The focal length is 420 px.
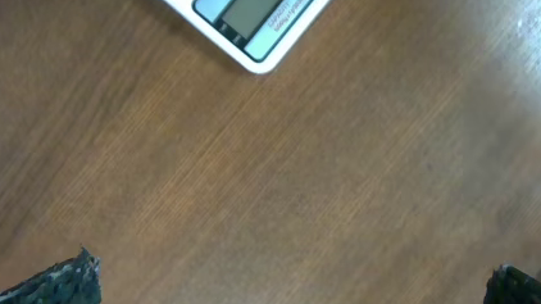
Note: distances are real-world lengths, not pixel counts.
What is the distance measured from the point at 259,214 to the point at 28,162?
0.156 metres

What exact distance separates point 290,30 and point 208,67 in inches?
2.37

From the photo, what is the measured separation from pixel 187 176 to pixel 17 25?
149 mm

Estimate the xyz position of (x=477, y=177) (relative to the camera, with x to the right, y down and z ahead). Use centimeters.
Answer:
(14.3, 1.8, 27.8)

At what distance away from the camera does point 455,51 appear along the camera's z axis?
273 mm

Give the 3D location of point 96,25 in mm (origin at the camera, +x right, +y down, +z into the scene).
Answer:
(-114, -83, 278)

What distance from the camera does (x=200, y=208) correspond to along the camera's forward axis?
284 mm

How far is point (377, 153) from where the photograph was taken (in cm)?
27.9

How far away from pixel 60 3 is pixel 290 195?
7.75 inches

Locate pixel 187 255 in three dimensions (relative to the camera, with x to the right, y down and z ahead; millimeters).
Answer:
(-55, 70, 286)

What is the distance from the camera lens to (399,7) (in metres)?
0.272

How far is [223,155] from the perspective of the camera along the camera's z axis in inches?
11.07

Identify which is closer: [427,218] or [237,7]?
[237,7]

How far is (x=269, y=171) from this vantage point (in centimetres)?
28.1

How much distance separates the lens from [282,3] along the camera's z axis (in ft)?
0.844

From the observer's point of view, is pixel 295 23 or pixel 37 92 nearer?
pixel 295 23

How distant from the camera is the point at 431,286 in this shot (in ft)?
0.931

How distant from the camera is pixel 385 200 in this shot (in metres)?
0.281

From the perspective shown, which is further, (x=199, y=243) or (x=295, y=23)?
(x=199, y=243)

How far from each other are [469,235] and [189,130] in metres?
0.205
